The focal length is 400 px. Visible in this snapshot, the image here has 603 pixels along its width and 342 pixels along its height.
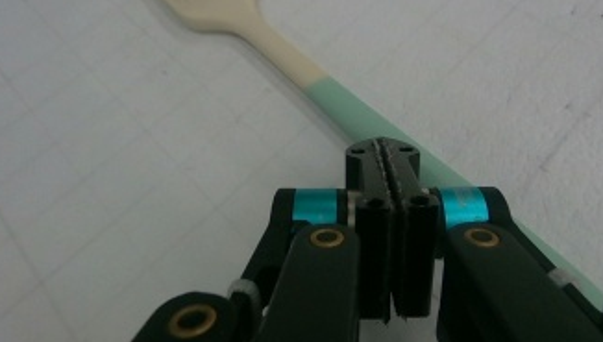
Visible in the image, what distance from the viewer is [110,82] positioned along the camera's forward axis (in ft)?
0.48

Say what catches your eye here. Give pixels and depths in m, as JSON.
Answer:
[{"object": "brush", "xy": [224, 0], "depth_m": 0.155}]

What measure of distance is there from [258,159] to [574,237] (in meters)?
0.09

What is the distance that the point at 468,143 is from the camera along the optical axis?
0.11m

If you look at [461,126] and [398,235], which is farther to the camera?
[461,126]

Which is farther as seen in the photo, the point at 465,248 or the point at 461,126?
the point at 461,126

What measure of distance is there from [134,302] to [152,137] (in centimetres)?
5.1

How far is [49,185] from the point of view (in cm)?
13.2

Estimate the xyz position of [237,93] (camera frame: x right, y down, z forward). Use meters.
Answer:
(-0.021, -0.026, 0.136)

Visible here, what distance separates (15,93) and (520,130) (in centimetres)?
17.1

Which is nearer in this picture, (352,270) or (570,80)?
(352,270)

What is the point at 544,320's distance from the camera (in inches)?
1.89

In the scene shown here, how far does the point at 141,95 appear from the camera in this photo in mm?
142

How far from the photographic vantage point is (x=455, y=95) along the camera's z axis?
121 millimetres

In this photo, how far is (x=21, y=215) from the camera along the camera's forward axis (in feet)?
0.42

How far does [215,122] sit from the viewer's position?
132 millimetres

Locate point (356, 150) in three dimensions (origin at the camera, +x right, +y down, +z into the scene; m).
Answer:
(0.013, -0.005, 0.095)

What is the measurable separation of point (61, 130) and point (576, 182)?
0.16m
